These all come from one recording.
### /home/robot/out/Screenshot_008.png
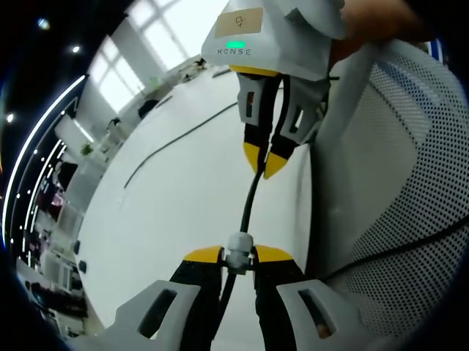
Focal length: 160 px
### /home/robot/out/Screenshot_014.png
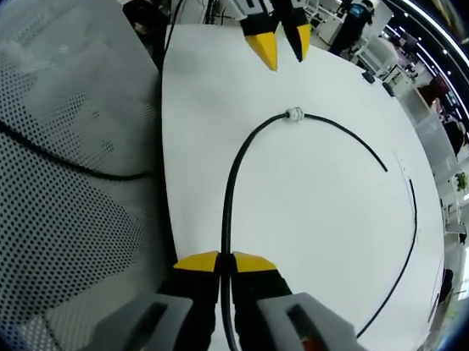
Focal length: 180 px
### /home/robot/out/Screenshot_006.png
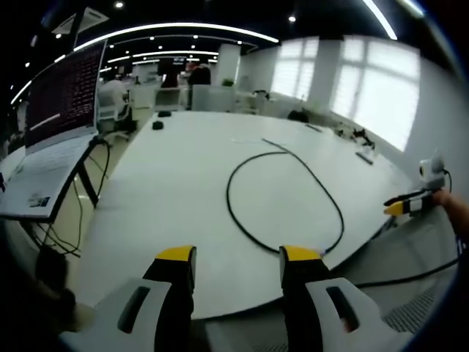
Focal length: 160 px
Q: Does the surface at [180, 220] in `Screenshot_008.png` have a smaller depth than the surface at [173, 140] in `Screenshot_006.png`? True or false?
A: True.
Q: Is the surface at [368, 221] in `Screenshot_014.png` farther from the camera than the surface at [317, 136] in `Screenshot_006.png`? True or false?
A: False.
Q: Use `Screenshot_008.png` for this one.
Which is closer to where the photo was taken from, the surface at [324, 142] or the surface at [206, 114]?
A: The surface at [324, 142].
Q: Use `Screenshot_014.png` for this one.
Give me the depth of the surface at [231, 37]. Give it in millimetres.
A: 350 millimeters.
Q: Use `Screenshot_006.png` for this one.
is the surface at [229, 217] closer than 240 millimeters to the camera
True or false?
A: False.
